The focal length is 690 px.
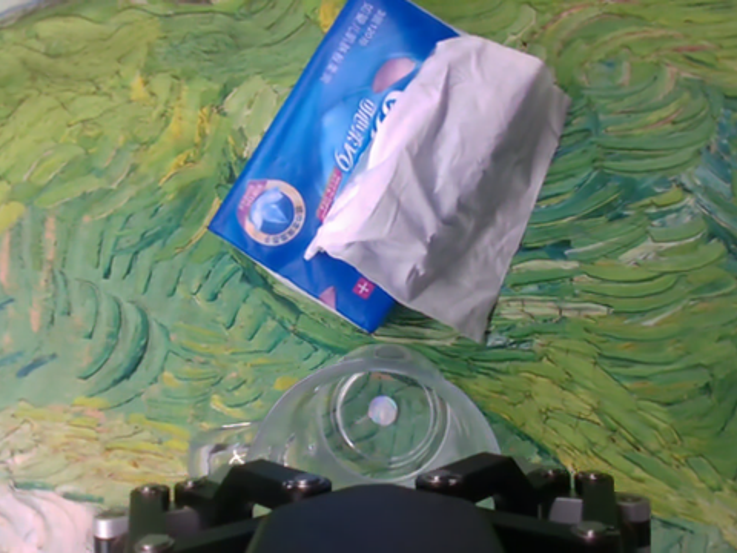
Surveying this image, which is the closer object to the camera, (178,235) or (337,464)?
(337,464)

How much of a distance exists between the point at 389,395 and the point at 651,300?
0.147 metres

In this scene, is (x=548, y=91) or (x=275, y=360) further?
(x=275, y=360)

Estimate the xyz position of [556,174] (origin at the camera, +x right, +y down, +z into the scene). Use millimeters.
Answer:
(99, -54, 363)

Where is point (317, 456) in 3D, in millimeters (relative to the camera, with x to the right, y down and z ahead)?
(-26, 90, 349)

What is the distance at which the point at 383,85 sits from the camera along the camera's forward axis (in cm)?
31.9

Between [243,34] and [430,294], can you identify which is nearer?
[430,294]

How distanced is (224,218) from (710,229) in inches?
9.79

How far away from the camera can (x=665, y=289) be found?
0.362 metres

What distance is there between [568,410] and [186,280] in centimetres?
21.4

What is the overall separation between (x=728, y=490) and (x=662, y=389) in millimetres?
63

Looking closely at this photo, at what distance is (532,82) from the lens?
319 mm

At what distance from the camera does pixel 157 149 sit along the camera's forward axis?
0.370 m

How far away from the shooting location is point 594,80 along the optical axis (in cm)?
36.2

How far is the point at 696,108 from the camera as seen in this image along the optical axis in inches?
14.18

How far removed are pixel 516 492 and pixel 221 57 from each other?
11.48 inches

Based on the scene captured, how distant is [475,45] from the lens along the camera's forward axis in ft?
1.043

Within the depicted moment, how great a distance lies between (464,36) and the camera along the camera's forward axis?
0.320m

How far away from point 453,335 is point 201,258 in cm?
13.9

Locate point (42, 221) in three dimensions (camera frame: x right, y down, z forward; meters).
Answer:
(-0.172, -0.029, 0.373)

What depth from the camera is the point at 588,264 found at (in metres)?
0.363
